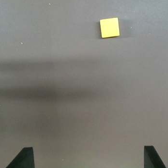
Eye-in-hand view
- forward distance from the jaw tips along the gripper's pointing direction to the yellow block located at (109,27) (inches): 15.1
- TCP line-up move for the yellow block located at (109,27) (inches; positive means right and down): [+1.5, -6.5]
